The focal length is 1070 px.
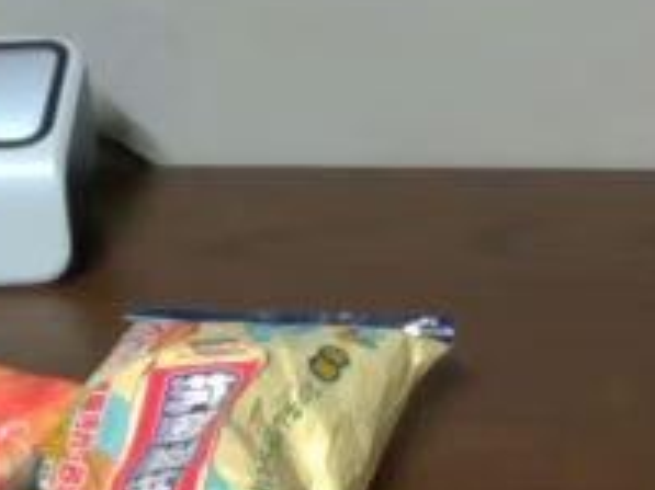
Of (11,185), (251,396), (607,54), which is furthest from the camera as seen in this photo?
(607,54)

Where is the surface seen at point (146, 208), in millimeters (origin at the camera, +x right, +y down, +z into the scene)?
(-99, -19, 589)

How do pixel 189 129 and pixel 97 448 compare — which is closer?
pixel 97 448

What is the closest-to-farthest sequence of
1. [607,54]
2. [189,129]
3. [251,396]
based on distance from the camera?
1. [251,396]
2. [607,54]
3. [189,129]

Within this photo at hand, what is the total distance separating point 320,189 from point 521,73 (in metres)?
0.126

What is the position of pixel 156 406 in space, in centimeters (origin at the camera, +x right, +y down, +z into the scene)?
(-5.6, 5.3, 34.4)

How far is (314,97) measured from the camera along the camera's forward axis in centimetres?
60.9

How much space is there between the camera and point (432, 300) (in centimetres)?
48.7

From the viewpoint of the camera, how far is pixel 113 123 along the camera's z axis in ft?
2.071

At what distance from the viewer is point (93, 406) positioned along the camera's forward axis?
35.5 cm

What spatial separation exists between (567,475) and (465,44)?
0.283 metres

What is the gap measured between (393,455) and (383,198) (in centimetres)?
22.6

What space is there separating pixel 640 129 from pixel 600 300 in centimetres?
15.5

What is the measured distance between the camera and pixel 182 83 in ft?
2.017

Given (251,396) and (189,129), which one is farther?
(189,129)

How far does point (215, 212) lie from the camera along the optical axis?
1.919ft

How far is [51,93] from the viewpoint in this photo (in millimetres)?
524

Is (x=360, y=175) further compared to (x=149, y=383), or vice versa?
(x=360, y=175)

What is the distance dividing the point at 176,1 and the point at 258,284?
7.03 inches

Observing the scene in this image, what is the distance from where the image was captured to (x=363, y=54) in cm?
59.4

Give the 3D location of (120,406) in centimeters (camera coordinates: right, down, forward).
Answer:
(-6.9, 5.4, 35.0)

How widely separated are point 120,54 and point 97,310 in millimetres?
181

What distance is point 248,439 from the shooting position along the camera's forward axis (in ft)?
1.056
